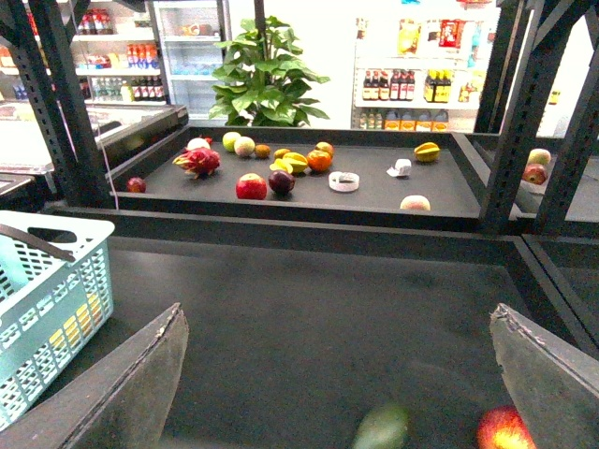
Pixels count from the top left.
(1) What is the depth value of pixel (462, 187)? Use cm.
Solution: 118.8 centimetres
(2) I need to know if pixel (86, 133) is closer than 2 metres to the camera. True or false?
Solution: True
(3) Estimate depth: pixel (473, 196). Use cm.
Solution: 112.9 centimetres
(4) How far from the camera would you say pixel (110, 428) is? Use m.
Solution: 0.066 metres
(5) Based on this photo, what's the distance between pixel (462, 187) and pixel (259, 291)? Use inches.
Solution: 30.6 inches
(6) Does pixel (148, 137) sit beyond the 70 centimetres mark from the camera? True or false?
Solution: True
